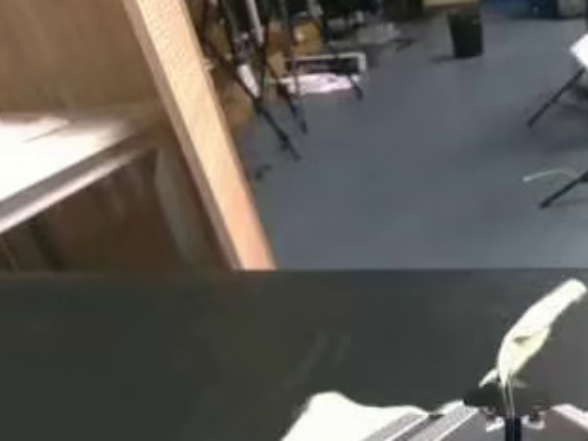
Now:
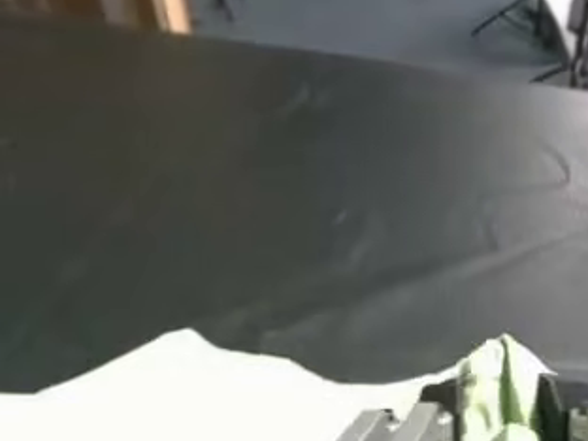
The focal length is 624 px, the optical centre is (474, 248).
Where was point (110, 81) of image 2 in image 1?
[101, 371]
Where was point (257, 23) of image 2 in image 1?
[322, 156]
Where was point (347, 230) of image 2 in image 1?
out of view
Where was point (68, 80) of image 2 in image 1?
[57, 377]
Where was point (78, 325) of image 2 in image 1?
out of view
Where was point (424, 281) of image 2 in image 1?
out of view
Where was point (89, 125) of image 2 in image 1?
out of view
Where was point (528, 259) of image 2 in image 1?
out of view
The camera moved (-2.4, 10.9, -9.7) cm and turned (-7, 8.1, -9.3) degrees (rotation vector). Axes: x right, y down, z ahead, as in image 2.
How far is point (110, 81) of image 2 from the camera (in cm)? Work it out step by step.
Same point in image 1: (101, 371)
Lens distortion: small
With the camera's turn undone = (101, 371) rotated by (7, -8.1, 9.3) degrees = (-36, 227)
Parallax in x = -36 - 110 = -146 px
Pixels from centre = -36 - 474 = -510 px
Depth = (focal length · move right - pixels from centre · move ahead) / parallax = (624 · (-2.4) - (-510) · (-9.7)) / (-146) = (-1497.6 - 4947) / (-146) = -6444.6 / (-146) = 44.1 cm
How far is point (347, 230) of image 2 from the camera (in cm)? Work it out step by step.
Same point in image 1: out of view, so can't triangulate
Depth by eye ≈ 32.1 cm
